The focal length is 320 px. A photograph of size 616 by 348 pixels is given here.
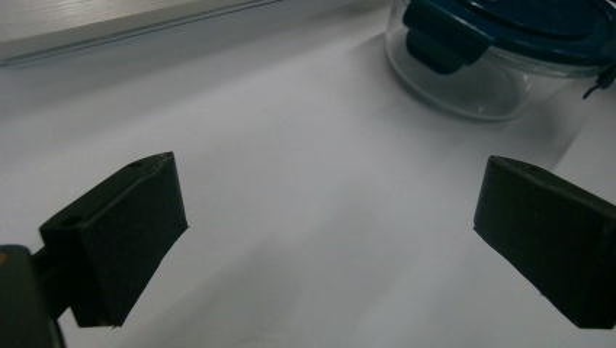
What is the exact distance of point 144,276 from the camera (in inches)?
2.99

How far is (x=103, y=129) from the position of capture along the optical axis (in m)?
0.165

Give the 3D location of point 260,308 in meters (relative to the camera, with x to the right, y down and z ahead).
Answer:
(-0.019, 0.055, 0.128)

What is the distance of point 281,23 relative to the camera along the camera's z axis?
0.253m

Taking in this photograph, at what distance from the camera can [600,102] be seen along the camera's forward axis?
27.1cm

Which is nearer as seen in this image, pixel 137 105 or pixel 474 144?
pixel 137 105

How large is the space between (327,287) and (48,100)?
6.97 inches

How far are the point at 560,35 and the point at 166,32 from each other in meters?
0.245

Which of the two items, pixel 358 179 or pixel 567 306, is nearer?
pixel 567 306

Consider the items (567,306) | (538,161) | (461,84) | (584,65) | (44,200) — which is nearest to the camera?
(567,306)

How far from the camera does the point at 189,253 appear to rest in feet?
0.446

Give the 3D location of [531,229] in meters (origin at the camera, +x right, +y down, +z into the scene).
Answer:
(0.055, 0.014, 0.077)

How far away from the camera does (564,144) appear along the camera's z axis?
8.99 inches

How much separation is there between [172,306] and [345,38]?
0.747 feet

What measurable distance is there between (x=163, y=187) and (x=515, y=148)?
0.225m

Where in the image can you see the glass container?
(467, 80)

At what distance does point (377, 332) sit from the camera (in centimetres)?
13.0

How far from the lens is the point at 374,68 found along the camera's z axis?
24.0 cm
